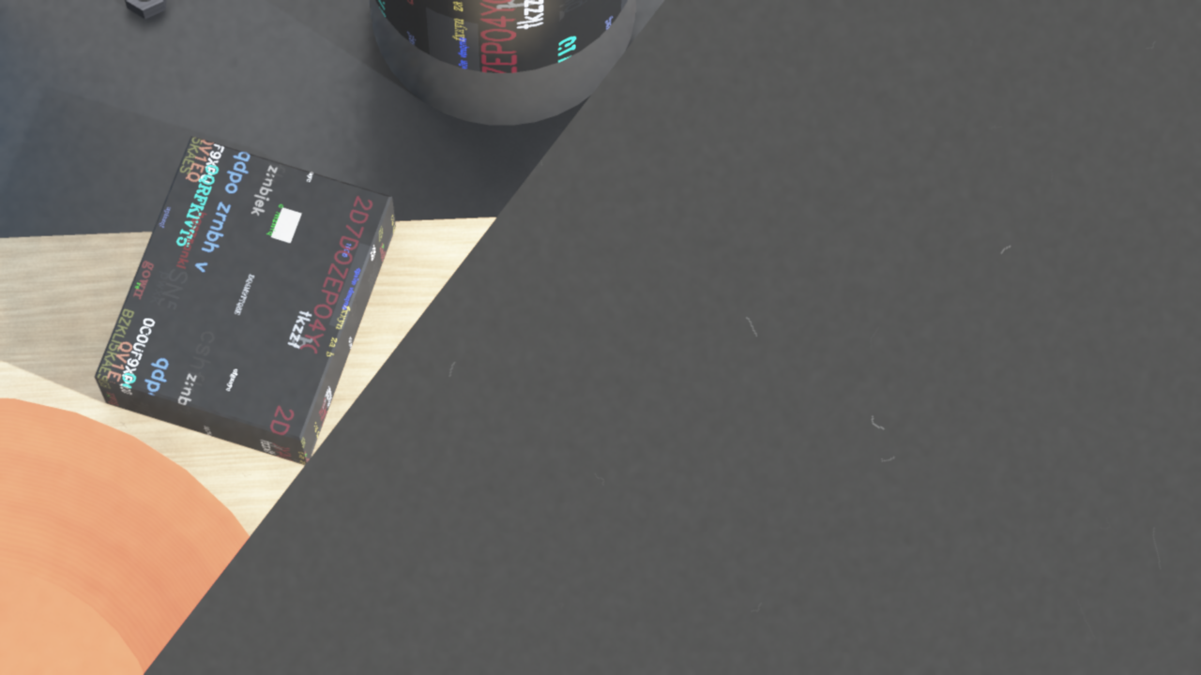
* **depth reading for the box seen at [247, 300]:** 87.9 centimetres
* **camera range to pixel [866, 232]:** 37.6 centimetres
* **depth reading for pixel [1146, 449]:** 36.7 centimetres
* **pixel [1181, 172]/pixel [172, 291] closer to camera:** pixel [1181, 172]
